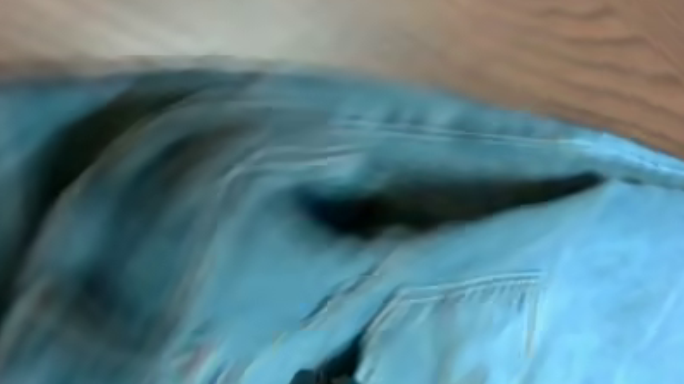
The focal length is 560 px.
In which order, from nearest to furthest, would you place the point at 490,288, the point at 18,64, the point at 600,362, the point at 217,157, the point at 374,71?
1. the point at 18,64
2. the point at 217,157
3. the point at 374,71
4. the point at 490,288
5. the point at 600,362

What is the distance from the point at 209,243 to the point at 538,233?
18.6 cm

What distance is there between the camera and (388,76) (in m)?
0.24

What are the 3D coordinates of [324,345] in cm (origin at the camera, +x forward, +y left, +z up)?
(25.1, 0.8, -6.9)

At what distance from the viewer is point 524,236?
0.30 m

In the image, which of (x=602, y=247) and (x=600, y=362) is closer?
(x=602, y=247)

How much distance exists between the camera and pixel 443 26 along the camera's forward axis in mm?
251

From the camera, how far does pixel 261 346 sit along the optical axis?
232mm

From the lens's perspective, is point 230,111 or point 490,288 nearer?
point 230,111

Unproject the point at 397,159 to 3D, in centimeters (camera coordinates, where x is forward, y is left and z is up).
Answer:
(25.1, -2.4, 1.5)

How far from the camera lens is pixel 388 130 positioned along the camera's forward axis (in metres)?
0.24

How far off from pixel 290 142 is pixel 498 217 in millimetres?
128

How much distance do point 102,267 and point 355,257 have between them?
0.10 meters

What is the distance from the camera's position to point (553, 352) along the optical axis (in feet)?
1.13

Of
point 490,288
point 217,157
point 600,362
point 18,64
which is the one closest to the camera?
point 18,64

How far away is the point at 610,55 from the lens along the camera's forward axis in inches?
12.23

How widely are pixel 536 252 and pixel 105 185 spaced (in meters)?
0.23

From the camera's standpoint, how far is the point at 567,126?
305 mm

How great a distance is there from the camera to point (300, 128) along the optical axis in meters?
0.22

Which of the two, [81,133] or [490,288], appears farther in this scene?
[490,288]

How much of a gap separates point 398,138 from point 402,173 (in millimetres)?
16

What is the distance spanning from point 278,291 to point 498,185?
12.9 centimetres

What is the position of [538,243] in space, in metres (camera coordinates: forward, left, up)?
(0.311, -0.108, -0.029)
